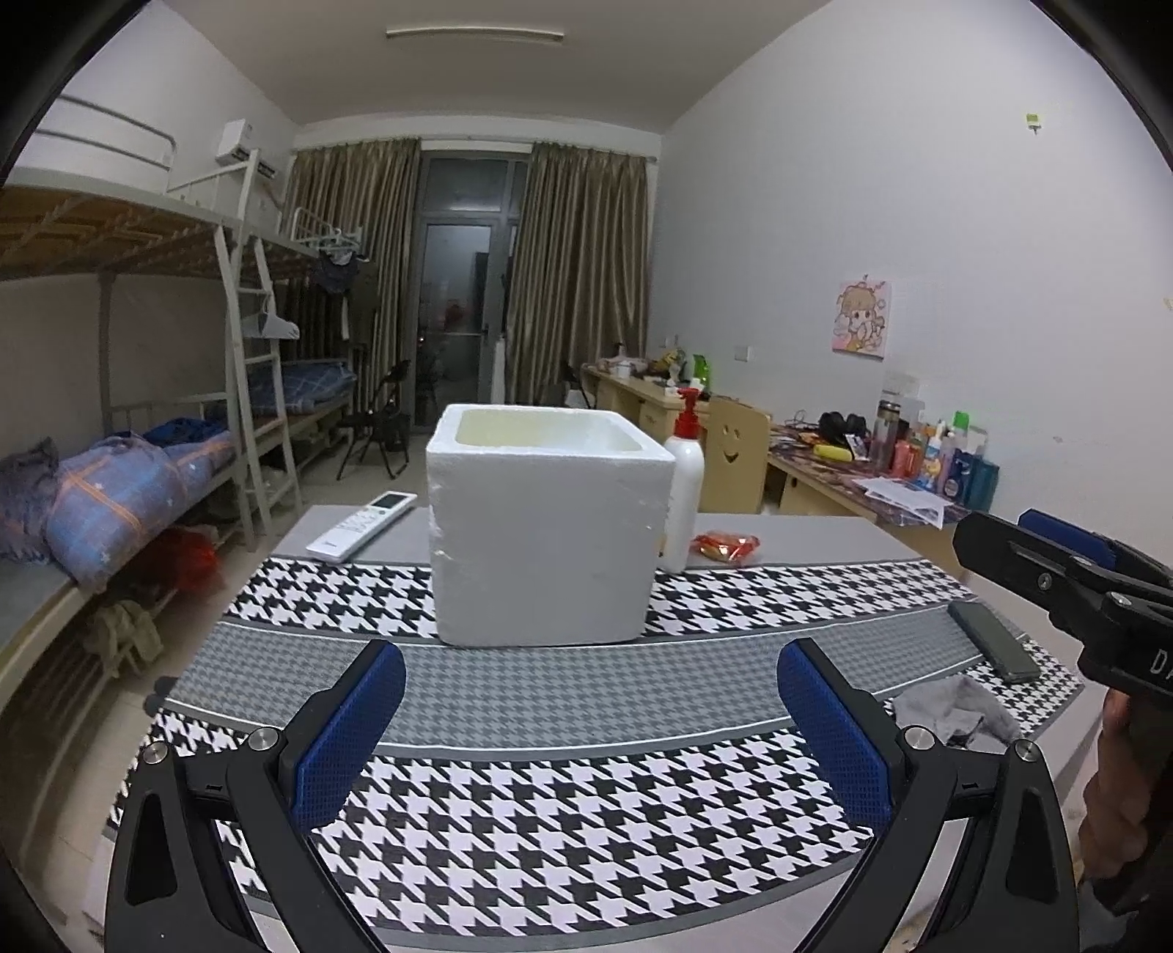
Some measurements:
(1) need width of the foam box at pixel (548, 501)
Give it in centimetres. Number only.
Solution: 16.6
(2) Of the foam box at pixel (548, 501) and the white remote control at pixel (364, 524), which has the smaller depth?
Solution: foam box
